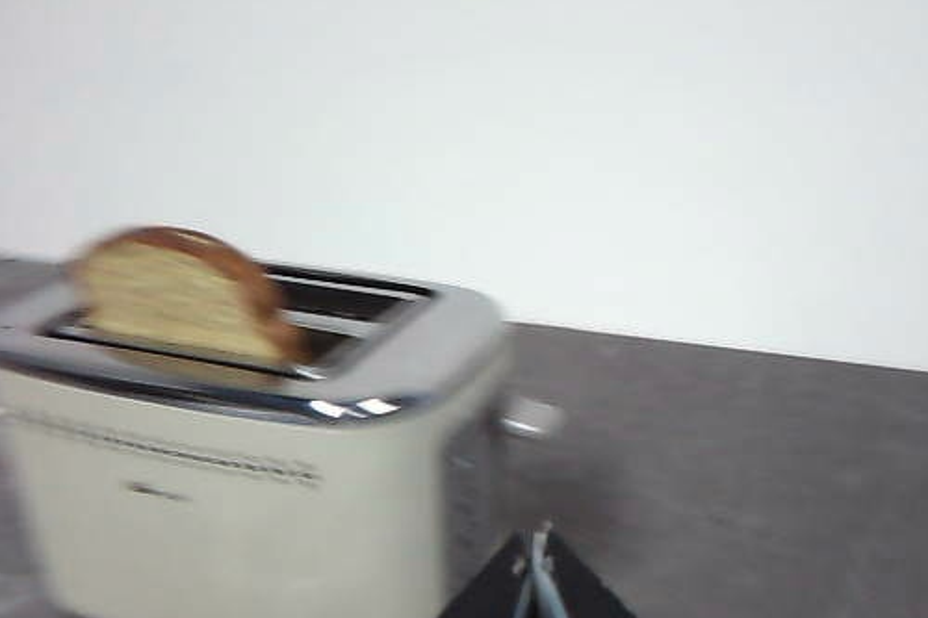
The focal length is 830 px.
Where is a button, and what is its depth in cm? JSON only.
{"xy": [531, 420], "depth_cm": 43.1}
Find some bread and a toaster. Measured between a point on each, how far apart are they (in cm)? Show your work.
Bread: pixel (177, 299), depth ≈ 38.2 cm
Toaster: pixel (240, 487), depth ≈ 37.5 cm
Gap across the image ≈ 9.0 cm
Depth gap = 38.2 − 37.5 = 0.7 cm
Distance = √(gap across the image² + depth gap²) = √(9.0² + 0.7²) = 9.0 cm
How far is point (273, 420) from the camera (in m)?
0.354
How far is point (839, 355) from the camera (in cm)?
80.1
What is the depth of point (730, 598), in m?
0.509
